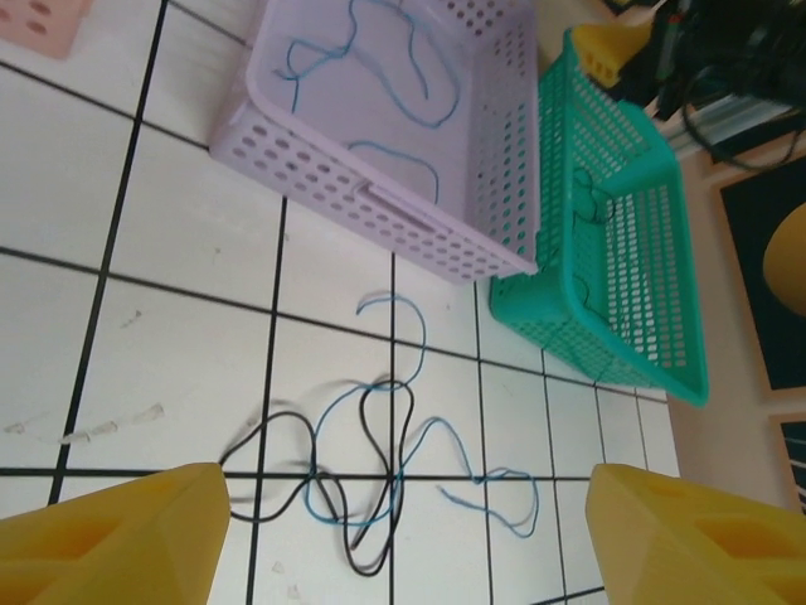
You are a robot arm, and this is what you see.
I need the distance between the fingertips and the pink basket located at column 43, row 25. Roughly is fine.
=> 0.30 m
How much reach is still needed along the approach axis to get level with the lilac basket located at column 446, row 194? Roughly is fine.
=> 0.40 m
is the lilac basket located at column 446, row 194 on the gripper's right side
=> Yes
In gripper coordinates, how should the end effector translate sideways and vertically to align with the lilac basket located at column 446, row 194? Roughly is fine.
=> Right: 0.04 m, down: 0.04 m
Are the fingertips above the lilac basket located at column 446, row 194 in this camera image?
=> No
